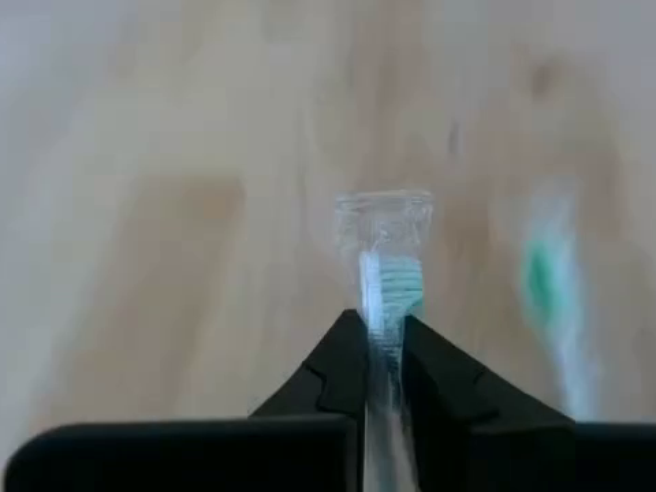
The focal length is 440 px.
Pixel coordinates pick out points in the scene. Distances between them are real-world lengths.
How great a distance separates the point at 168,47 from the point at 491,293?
0.187 metres

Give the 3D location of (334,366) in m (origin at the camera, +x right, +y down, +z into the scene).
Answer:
(0.001, 0.021, 0.075)

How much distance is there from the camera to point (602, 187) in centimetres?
15.2

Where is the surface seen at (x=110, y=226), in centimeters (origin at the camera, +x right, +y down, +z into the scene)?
(-8.2, -0.7, 16.8)

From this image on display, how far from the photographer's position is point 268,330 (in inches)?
5.57

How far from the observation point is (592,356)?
126 millimetres

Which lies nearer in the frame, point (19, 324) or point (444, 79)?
point (19, 324)

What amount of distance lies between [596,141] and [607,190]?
2.2 centimetres

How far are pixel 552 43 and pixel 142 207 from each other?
184 millimetres

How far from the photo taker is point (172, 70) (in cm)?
20.7

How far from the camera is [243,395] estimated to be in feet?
0.434

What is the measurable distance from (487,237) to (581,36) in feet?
0.368

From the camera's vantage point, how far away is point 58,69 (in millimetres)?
217

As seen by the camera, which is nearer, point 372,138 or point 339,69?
point 372,138

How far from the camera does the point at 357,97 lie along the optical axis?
0.609 ft

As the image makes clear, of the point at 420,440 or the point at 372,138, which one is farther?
the point at 372,138

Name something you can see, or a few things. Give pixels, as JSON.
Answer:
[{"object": "wrapped toothbrush", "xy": [386, 295]}]

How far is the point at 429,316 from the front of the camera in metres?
0.137
